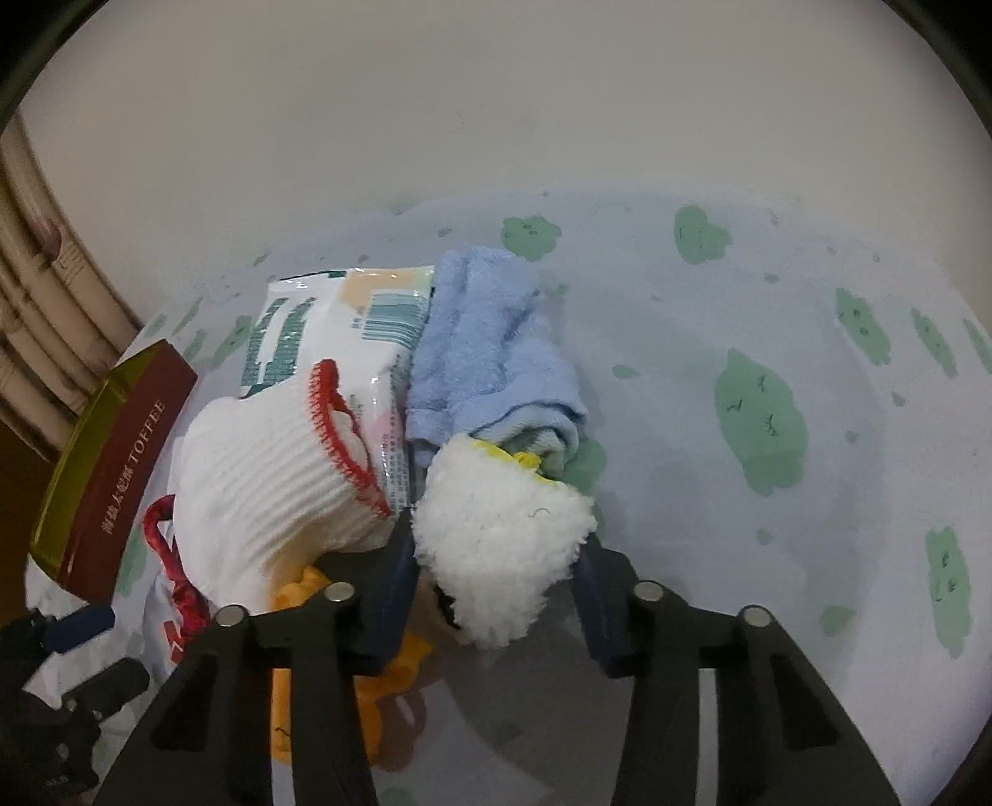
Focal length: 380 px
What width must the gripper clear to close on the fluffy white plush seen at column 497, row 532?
Roughly 4.2 centimeters
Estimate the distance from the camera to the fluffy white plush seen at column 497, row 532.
Roughly 9.4 centimeters
